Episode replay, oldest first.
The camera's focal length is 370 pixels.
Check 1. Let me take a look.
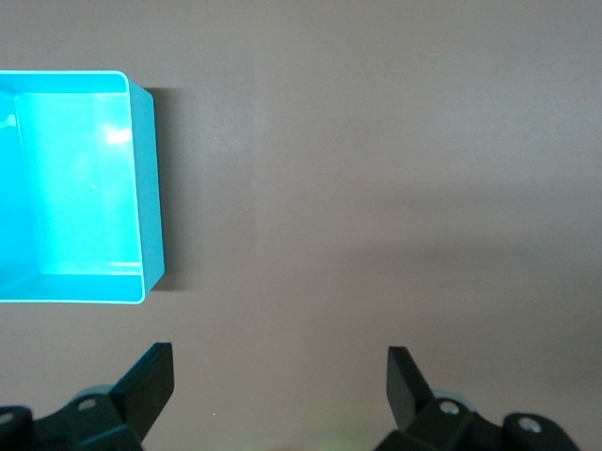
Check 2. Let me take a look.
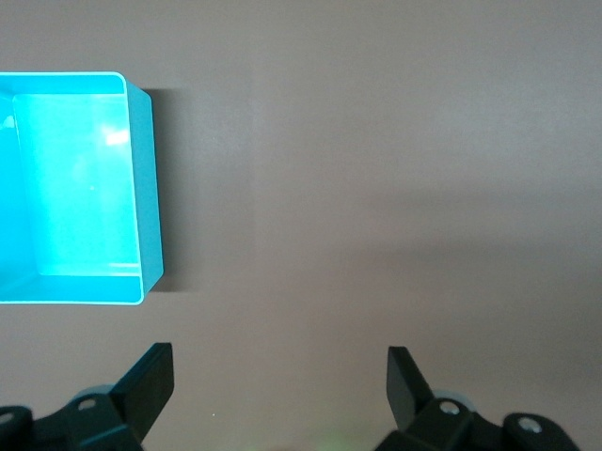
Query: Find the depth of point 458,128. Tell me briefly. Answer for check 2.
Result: Looks like 0.579 meters.
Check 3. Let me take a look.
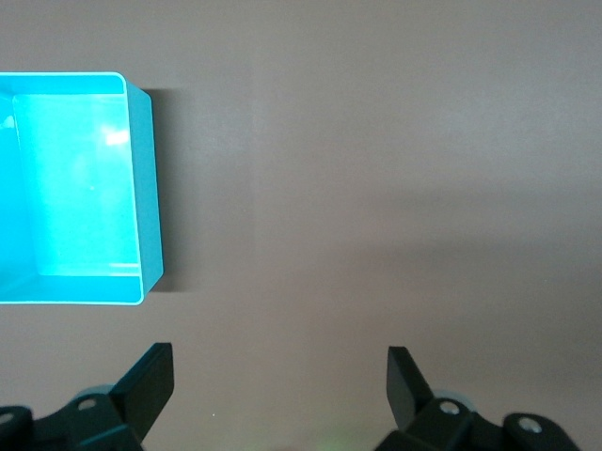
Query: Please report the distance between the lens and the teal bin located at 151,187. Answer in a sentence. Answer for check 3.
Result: The teal bin located at 151,187 sits about 0.583 meters away.
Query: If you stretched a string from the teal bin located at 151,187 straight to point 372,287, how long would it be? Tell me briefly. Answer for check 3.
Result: roughly 0.403 meters
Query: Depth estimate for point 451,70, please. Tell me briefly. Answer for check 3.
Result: Somewhere near 0.562 meters.
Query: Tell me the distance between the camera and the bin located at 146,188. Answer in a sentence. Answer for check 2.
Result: The camera is 0.561 meters from the bin located at 146,188.
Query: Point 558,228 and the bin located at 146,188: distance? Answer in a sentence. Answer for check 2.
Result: It's about 0.677 meters.
